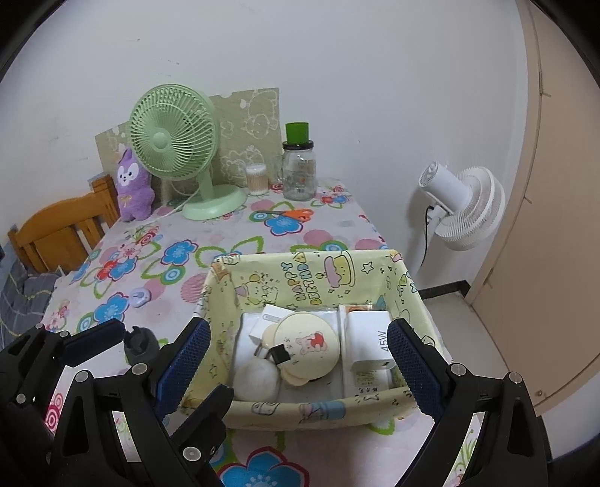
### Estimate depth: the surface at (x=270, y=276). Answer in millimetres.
I'd say 241 millimetres.

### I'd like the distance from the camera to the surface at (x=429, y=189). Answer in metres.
0.557 metres from the camera.

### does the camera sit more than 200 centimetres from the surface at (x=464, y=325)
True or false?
False

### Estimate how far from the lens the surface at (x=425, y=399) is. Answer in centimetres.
About 6.4 centimetres.

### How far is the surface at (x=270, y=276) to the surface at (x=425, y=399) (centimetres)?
It comes to 19.5 centimetres.

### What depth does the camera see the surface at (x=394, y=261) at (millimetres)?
The depth is 226 millimetres.

